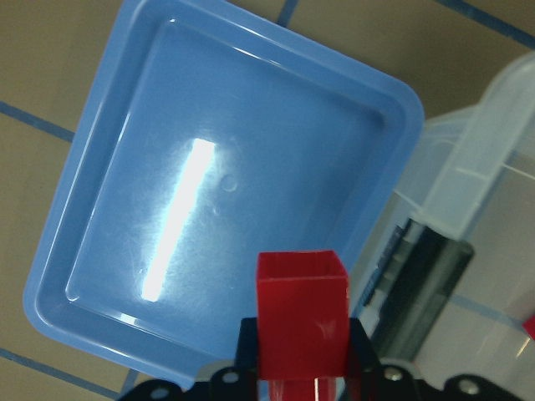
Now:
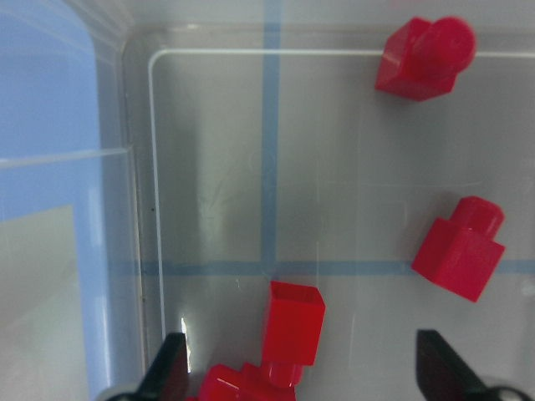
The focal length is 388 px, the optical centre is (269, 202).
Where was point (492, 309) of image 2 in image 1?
out of view
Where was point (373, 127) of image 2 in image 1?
out of view
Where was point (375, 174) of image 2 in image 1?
out of view
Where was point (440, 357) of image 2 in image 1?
on the gripper
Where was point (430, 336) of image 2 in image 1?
on the gripper
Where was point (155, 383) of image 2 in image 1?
on the gripper
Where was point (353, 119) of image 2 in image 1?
out of view
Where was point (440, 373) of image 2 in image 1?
on the gripper
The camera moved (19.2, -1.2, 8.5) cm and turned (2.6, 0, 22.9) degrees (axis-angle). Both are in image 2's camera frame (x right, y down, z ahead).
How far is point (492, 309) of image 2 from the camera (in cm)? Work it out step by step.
In image 1: out of view, so can't triangulate
Depth by eye ≈ 29.9 cm
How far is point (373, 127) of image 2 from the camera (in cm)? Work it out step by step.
In image 1: out of view, so can't triangulate
Depth by eye ≈ 27.4 cm
